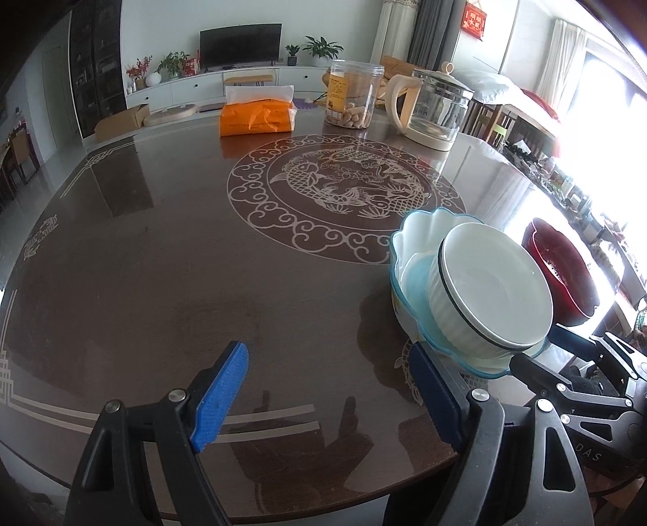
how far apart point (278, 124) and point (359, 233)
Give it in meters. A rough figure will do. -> about 0.31 meters
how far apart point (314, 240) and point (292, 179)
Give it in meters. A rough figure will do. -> about 0.12 meters
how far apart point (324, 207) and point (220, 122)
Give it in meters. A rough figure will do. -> about 0.29 meters
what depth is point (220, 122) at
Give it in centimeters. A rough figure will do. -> about 37 centimeters
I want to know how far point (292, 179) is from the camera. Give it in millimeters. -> about 319 millimeters
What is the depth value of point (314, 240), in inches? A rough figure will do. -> about 10 inches
